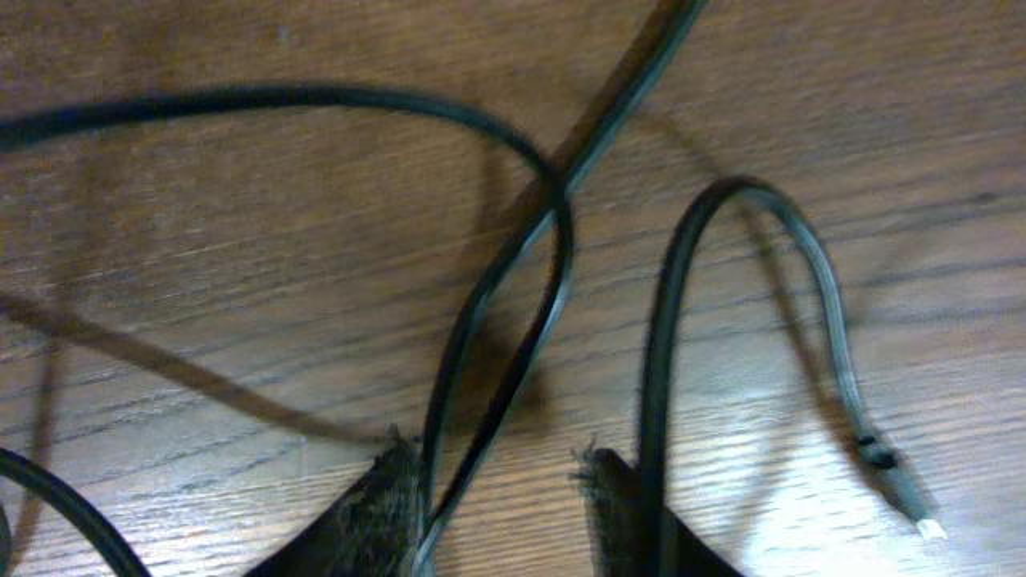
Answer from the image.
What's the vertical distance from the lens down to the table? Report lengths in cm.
roughly 10.0 cm

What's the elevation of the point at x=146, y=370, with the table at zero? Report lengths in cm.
roughly 0.0 cm

